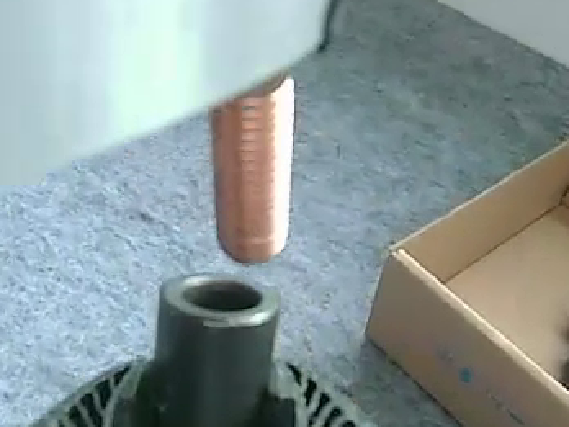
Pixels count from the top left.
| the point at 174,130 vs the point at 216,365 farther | the point at 174,130 |
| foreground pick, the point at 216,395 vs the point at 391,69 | the point at 216,395 |
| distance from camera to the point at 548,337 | 317 mm |
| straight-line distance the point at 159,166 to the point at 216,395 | 274 mm |
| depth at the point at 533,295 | 334 mm |
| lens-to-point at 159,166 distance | 372 mm |
